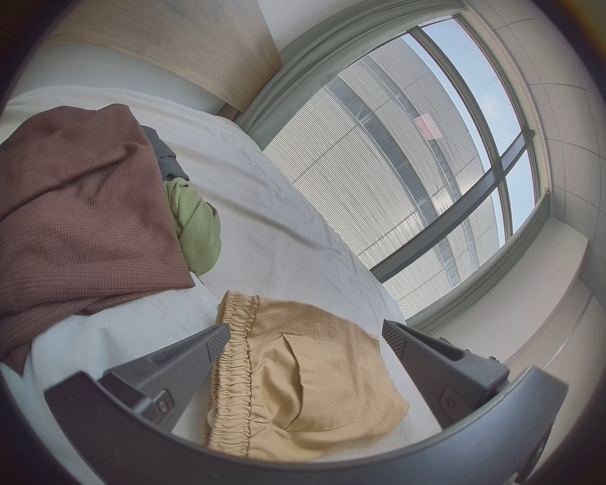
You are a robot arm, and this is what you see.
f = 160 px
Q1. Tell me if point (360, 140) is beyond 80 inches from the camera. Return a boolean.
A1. False

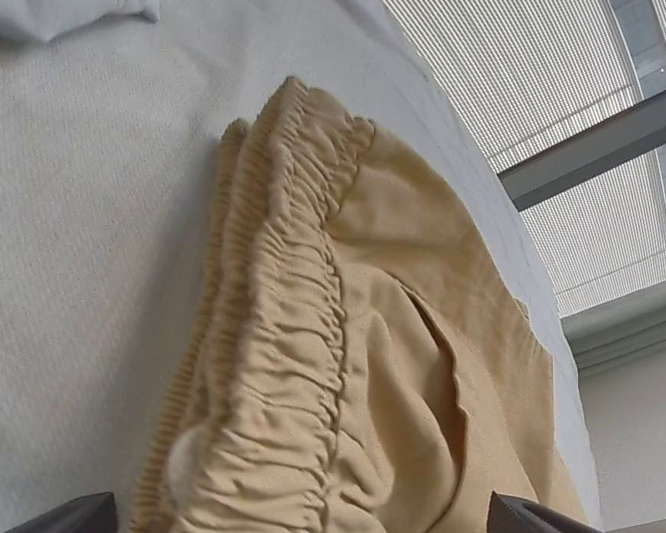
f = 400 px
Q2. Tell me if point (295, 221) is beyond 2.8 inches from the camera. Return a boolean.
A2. True

